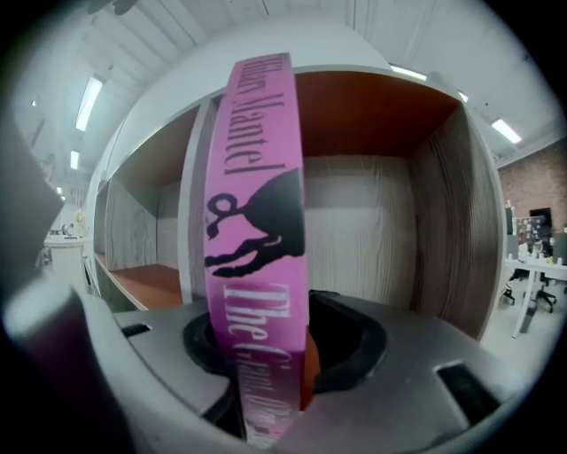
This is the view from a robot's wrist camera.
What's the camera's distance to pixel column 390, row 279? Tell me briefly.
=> 0.160 m.
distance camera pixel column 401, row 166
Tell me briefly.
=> 0.164 m or so.
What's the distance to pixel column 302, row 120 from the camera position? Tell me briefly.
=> Estimated at 0.124 m.
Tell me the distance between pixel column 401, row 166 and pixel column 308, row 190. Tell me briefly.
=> approx 0.161 m
